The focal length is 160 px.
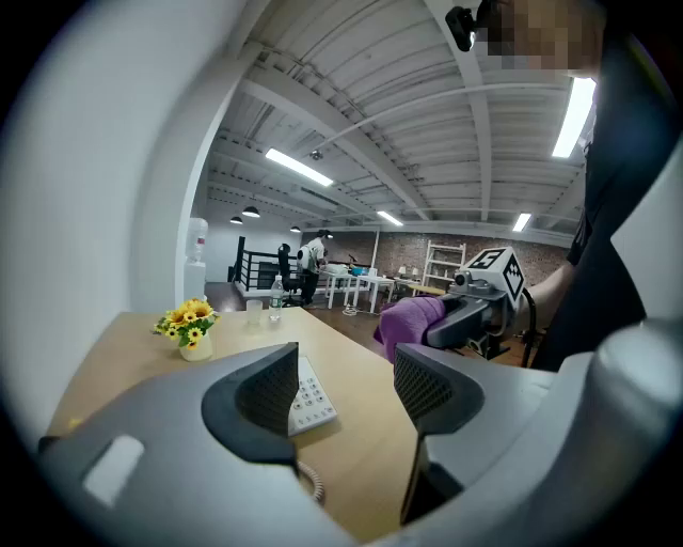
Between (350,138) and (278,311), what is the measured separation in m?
2.315

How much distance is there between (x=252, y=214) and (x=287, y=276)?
2698mm

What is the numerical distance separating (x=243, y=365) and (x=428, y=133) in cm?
278.3

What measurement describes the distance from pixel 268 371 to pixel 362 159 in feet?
9.239

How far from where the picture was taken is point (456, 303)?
0.213 m

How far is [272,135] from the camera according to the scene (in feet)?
7.067

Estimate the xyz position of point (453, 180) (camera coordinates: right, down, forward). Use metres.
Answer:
(2.126, -1.747, 2.552)

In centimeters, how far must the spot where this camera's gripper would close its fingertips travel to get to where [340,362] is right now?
52.9

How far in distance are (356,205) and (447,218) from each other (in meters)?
2.853

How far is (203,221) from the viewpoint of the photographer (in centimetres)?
135.7

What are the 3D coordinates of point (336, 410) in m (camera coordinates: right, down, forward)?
(-0.017, 0.359, 0.334)

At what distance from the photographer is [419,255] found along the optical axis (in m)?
4.984

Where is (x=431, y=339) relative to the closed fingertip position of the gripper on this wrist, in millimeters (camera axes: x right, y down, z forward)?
(91, 25, 51)

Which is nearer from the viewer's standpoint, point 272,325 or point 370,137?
point 272,325

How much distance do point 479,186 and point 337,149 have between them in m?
2.806

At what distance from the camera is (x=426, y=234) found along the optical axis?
4.896 m

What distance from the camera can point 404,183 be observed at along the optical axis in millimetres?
2974

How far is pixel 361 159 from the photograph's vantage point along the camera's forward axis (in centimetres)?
224.8

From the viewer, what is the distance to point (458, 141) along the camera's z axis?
5.286ft

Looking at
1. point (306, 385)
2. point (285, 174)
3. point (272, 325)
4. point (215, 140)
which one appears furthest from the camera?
point (285, 174)

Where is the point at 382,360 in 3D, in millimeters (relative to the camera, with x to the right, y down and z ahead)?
(158, 368, 595)

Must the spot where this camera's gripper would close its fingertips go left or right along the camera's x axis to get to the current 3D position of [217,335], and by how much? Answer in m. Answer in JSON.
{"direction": "left", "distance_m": 0.507}

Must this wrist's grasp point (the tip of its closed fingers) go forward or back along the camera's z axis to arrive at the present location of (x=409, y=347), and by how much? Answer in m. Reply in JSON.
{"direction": "back", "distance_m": 0.031}

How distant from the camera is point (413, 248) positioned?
513.4 centimetres

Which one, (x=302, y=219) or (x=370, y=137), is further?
(x=302, y=219)

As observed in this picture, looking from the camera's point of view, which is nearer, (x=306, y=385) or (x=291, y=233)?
(x=306, y=385)

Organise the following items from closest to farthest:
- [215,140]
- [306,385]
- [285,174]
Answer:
[306,385] → [215,140] → [285,174]
